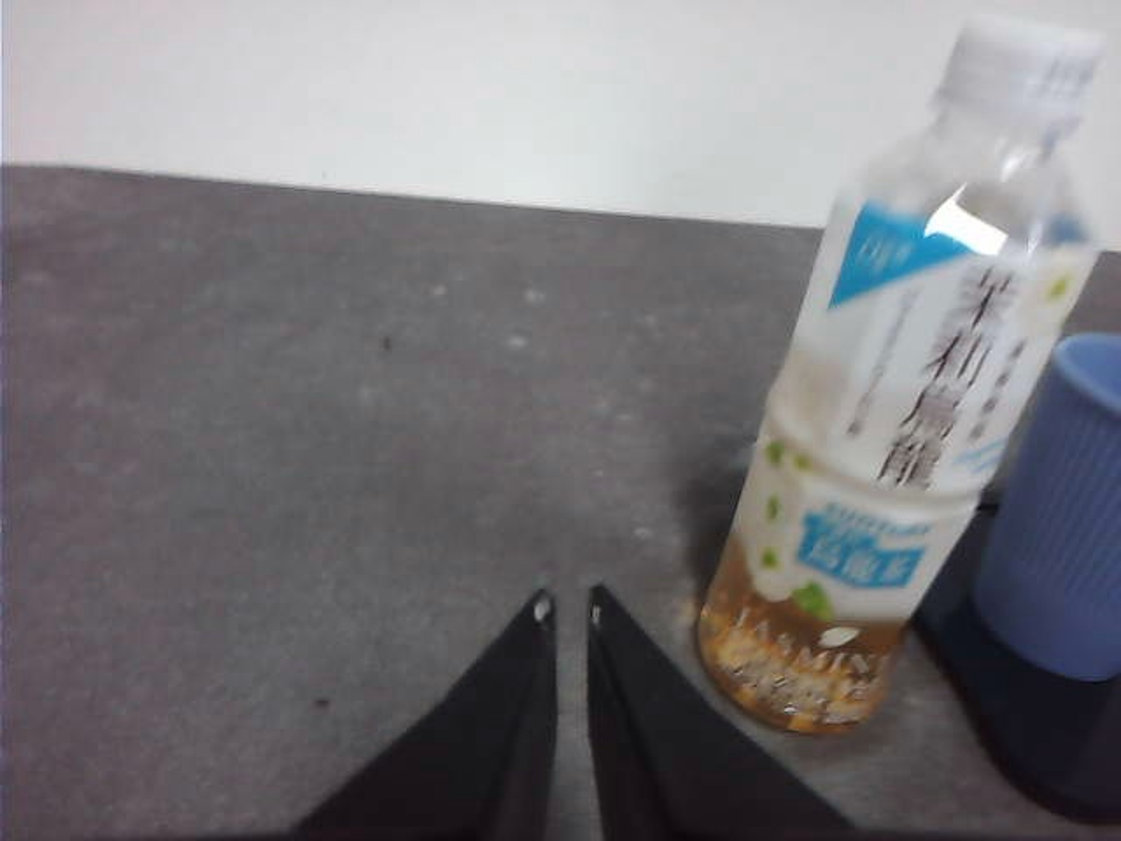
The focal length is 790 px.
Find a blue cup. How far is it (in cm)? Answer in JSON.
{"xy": [1048, 579], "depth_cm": 28.3}
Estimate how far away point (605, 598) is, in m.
0.123
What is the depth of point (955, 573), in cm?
33.9
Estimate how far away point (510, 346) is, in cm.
47.8
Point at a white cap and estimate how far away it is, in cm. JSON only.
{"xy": [1025, 70], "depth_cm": 17.6}
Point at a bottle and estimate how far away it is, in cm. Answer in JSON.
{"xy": [955, 258], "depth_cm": 17.9}
